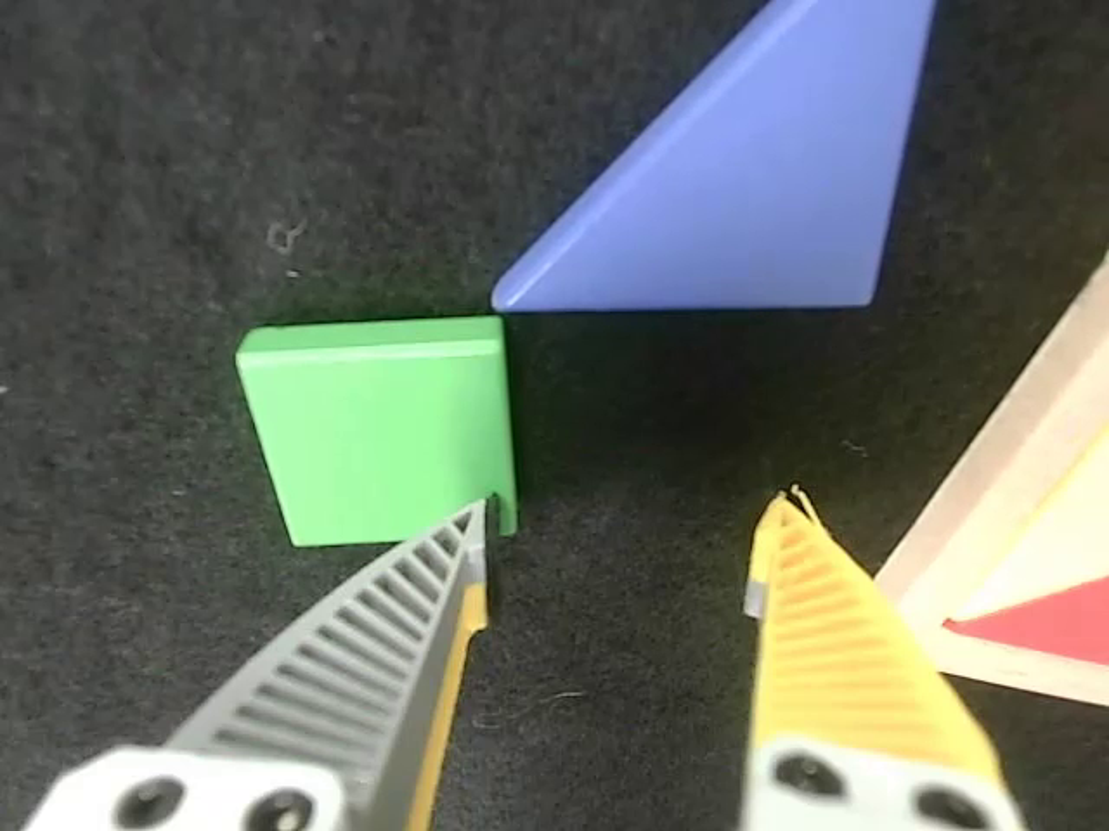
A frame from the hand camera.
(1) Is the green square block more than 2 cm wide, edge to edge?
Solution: yes
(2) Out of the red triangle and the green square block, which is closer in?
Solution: the green square block
